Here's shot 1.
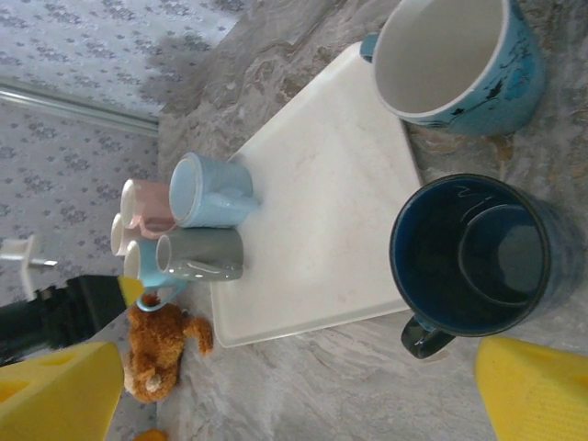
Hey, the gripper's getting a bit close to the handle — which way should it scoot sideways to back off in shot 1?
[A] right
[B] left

B

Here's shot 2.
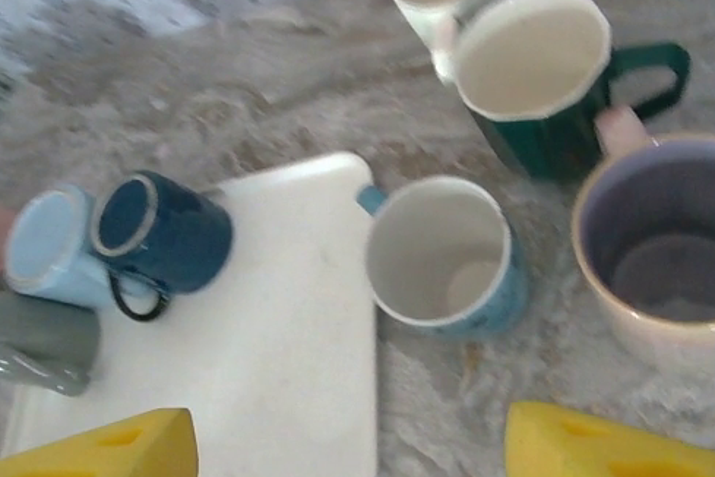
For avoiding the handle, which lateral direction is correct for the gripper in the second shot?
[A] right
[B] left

B

